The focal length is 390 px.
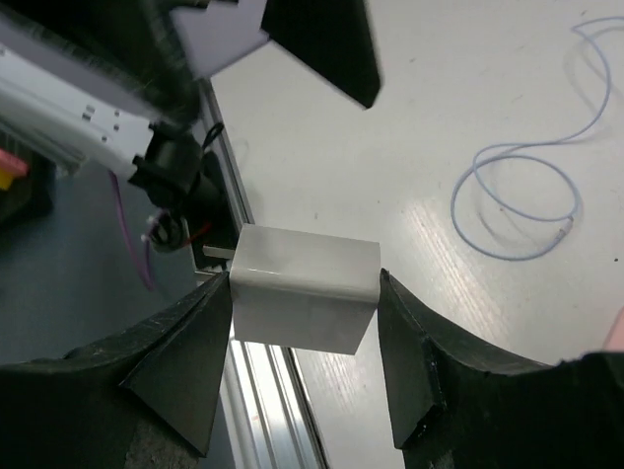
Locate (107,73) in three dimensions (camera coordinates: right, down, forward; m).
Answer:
(-0.059, -0.046, 0.111)

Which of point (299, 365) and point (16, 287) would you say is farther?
point (16, 287)

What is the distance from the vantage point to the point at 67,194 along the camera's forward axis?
727 millimetres

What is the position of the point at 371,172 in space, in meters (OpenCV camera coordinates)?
(0.079, -0.083, 0.515)

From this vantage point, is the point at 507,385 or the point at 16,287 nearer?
the point at 507,385

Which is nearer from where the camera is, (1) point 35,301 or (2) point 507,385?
(2) point 507,385

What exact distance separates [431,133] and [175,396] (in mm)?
490

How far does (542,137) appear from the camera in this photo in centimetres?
45.0

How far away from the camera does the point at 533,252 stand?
402 mm

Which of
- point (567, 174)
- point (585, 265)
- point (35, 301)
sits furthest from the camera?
point (35, 301)

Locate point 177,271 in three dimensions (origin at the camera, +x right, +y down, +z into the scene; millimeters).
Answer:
(-192, 52, 557)

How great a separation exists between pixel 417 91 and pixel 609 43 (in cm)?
23.4

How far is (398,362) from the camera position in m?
0.103

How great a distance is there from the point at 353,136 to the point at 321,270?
44.0 cm

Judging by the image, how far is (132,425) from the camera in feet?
0.228

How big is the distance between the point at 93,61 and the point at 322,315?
0.113 meters

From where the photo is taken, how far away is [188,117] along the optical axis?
0.102m

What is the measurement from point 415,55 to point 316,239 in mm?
525

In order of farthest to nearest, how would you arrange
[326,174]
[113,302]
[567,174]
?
[113,302] > [326,174] > [567,174]

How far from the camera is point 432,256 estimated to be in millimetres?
439

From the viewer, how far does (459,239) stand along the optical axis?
43.5cm

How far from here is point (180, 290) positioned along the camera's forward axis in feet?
1.774

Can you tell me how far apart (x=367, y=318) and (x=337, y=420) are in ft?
0.983
